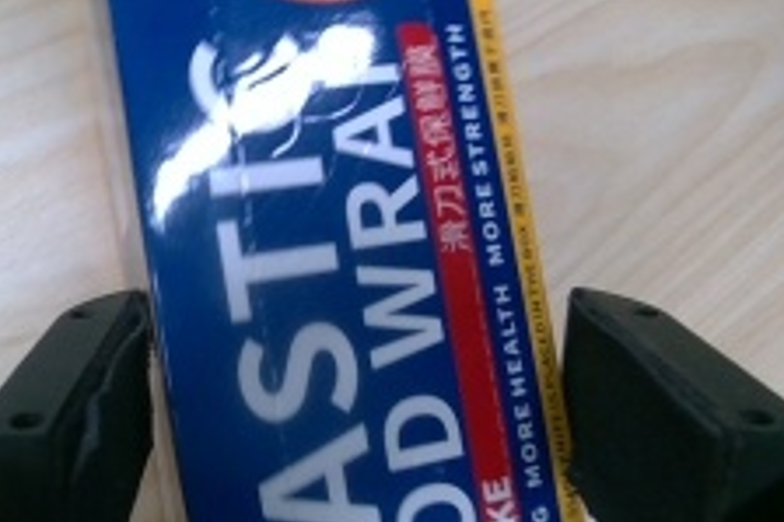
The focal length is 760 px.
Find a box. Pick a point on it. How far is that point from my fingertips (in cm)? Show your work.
Where the fingertips would meet: pixel (348, 348), depth ≈ 11.4 cm
Box: pixel (330, 201), depth ≈ 8.8 cm
Ahead = object depth − fingertip depth = 8.8 − 11.4 = -2.6 cm
Right of the fingertips ≈ -0.4 cm
Down from the fingertips ≈ -1.9 cm
Straight-line distance = √(ahead² + right² + down²) = √((-2.6)² + (-0.4)² + (-1.9)²) = 3.2 cm
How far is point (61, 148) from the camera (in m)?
0.132
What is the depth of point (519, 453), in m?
0.090
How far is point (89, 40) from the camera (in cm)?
13.4
